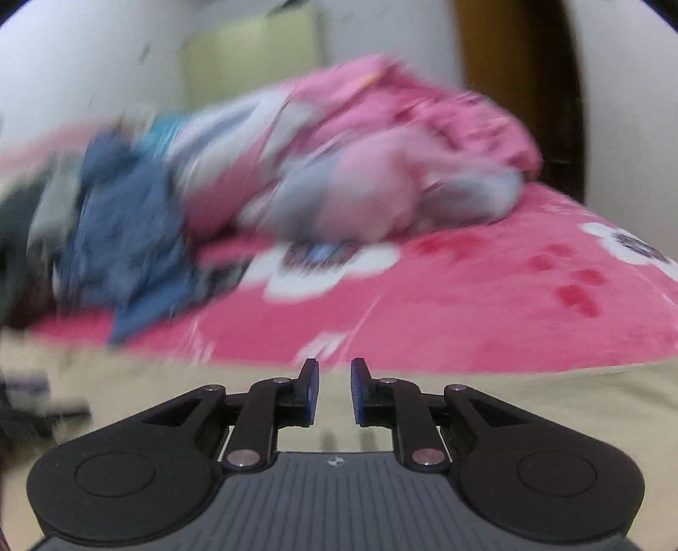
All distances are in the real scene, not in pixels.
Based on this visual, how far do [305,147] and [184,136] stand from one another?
258mm

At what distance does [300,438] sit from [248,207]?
1.555ft

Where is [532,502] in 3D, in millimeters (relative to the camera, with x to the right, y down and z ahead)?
(34, 37, 38)

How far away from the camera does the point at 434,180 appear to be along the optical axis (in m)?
0.480

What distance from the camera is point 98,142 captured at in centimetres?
46.4

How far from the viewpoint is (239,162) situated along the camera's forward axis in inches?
20.86

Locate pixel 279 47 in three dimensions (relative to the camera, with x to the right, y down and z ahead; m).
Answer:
(-0.398, -1.707, 1.708)

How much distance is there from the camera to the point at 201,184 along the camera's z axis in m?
0.532

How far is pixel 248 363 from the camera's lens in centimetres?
28.2

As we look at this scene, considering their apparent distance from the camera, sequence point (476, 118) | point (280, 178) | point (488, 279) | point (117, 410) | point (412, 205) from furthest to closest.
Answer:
point (476, 118), point (280, 178), point (412, 205), point (488, 279), point (117, 410)

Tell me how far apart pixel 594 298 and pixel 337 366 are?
12.29 inches

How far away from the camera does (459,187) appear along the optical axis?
1.621 ft

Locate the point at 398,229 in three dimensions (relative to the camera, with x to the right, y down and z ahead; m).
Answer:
(0.102, -0.099, 0.498)

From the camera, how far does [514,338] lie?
25.9cm

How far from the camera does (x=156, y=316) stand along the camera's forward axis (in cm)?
37.4

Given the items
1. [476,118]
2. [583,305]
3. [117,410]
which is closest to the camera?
[117,410]

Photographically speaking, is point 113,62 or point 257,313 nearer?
point 257,313

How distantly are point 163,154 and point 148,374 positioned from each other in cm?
46.6

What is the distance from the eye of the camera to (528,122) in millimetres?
1893

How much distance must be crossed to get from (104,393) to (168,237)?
1.035 ft

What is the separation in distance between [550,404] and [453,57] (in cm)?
264.2

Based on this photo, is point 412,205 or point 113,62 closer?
point 412,205

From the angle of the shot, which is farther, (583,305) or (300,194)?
(300,194)
